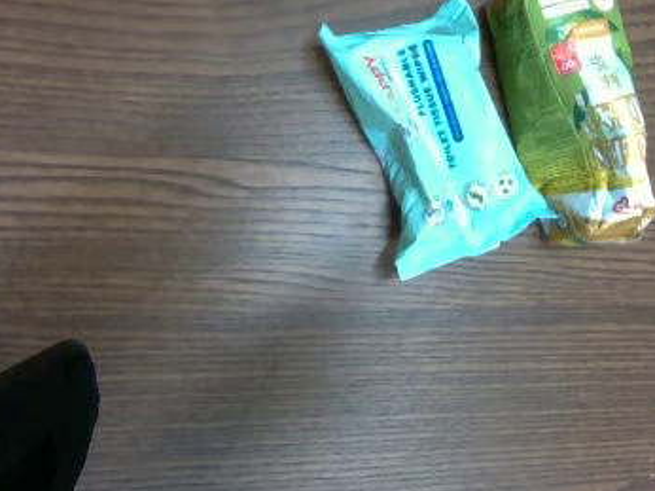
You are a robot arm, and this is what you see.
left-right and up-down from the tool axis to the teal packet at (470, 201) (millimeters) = right by 30, then down by 71
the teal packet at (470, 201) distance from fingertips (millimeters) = 194
